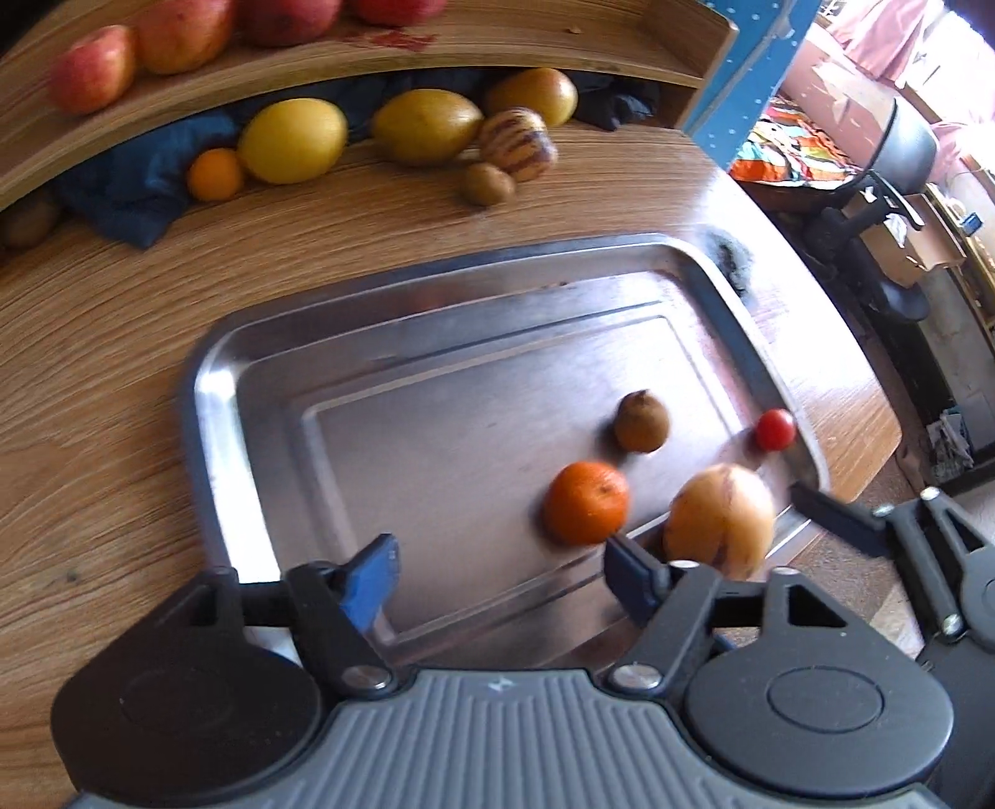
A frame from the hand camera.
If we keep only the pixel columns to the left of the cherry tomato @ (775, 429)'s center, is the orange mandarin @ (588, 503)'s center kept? yes
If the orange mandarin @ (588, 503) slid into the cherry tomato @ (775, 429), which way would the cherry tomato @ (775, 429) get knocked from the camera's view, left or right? right
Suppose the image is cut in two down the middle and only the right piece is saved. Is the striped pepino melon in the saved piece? yes
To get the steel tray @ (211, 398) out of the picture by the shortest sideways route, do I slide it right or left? left
